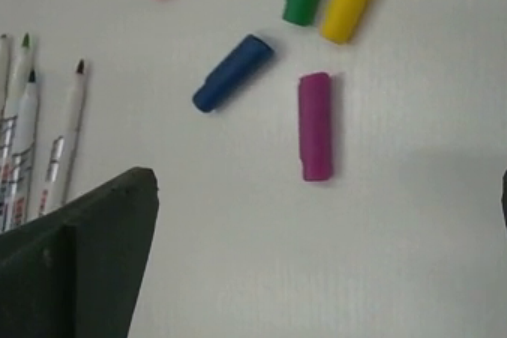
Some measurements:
### Is the purple cap at pixel [314, 86] more than 3 cm off-axis relative to the gripper? Yes or no?
Yes

### Looking at this photo, which direction (right or left) should the gripper shift to line up with the blue cap at pixel [251, 53]?
Left

